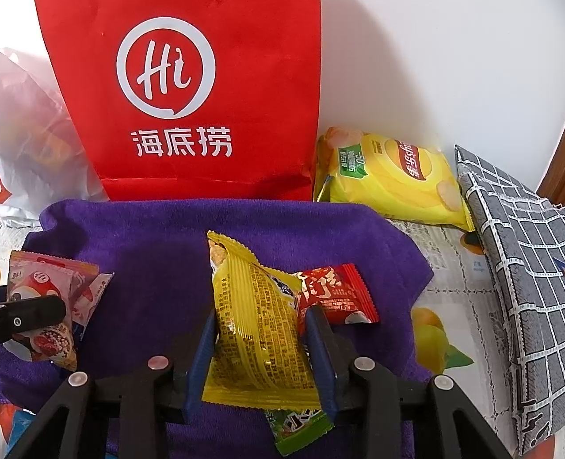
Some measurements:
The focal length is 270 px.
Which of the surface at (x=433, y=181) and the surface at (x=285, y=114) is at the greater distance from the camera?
Between the surface at (x=433, y=181) and the surface at (x=285, y=114), the one lying at greater depth is the surface at (x=433, y=181).
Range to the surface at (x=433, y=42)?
The surface at (x=433, y=42) sits 22.4 cm from the camera.
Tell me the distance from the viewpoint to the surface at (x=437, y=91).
The z-distance from the camera to the surface at (x=437, y=91) is 26.6 cm.
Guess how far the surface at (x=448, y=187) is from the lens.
The surface at (x=448, y=187) is at a depth of 25.8 cm.
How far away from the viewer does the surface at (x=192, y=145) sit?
Relative to the camera, the surface at (x=192, y=145) sits at a depth of 20.5 cm.
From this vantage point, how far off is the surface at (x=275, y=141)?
The scene depth at the surface at (x=275, y=141) is 19.7 cm.
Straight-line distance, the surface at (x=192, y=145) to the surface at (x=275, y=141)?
As the crow flies, the surface at (x=192, y=145) to the surface at (x=275, y=141) is 6.8 cm.
